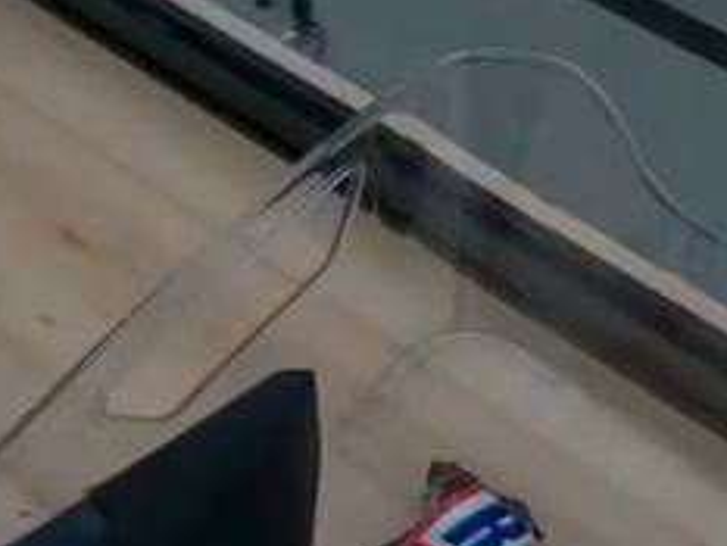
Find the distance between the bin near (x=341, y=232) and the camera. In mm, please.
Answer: 326 millimetres.
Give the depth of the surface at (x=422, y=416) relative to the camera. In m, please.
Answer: 0.292 metres.
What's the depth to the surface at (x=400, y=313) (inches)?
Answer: 12.2 inches.
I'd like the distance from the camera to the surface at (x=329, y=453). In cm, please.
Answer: 28.7 centimetres.
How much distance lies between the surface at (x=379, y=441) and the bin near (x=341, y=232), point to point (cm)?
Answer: 7.2 centimetres.
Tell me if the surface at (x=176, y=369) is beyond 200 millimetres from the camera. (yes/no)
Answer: Yes.
